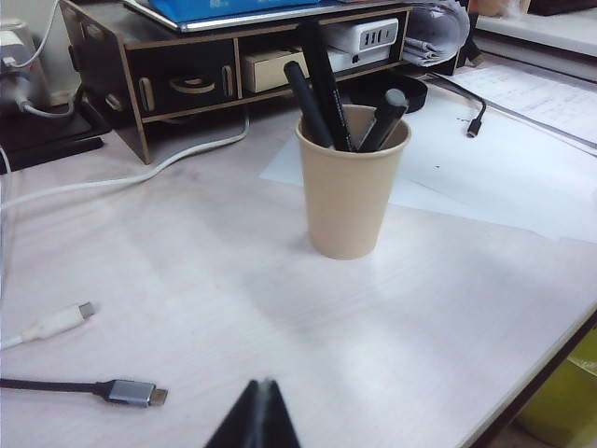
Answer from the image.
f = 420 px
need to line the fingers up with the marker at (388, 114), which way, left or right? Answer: right
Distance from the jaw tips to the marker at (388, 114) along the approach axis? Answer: around 17.9 cm
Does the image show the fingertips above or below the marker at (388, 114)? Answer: below
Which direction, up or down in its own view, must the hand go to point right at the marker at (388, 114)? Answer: up
